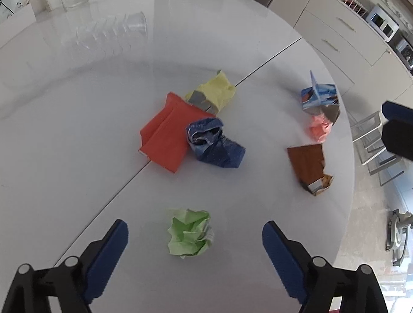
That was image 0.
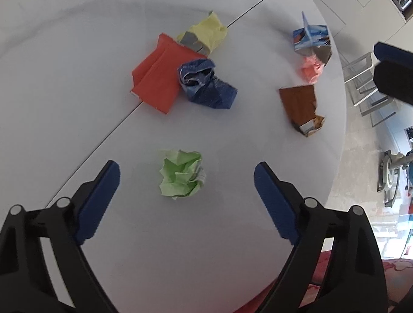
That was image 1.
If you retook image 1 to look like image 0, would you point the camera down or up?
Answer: up
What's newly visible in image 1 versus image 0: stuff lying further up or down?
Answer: down
